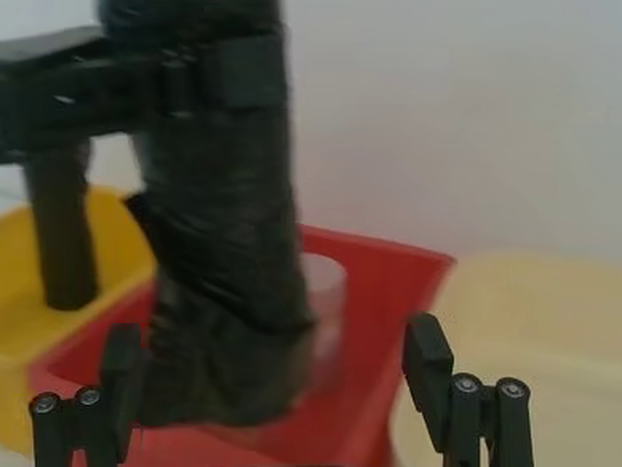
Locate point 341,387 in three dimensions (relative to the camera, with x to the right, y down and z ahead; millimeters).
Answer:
(19, 103, 431)

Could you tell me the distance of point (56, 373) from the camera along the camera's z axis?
13.10 inches

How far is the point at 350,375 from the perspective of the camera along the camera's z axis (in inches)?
17.42

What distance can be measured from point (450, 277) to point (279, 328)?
260 millimetres

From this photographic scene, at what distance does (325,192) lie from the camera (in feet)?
1.81

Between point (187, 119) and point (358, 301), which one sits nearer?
point (187, 119)

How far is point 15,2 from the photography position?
23.03 inches

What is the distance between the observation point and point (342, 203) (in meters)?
0.55

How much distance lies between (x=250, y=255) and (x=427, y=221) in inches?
13.90

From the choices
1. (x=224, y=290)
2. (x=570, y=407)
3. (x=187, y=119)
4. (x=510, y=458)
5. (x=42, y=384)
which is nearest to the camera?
(x=510, y=458)

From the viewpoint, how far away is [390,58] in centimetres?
48.6

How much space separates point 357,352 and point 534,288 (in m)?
0.13

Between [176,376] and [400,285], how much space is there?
11.40 inches

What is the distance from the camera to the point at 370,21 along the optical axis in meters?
0.48

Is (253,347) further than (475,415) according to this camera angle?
Yes

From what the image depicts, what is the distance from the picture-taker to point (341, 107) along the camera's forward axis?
0.52 meters

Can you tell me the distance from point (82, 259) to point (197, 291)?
323 millimetres

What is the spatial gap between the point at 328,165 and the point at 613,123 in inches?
8.45

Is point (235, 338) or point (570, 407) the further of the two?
point (570, 407)

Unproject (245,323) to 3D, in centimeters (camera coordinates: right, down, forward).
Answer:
(-2.2, 2.9, 20.7)

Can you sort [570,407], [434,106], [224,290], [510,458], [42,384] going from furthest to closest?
1. [434,106]
2. [570,407]
3. [42,384]
4. [224,290]
5. [510,458]

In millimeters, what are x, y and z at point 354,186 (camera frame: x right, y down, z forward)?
(36, -41, 541)

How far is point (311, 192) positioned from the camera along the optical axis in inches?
21.94
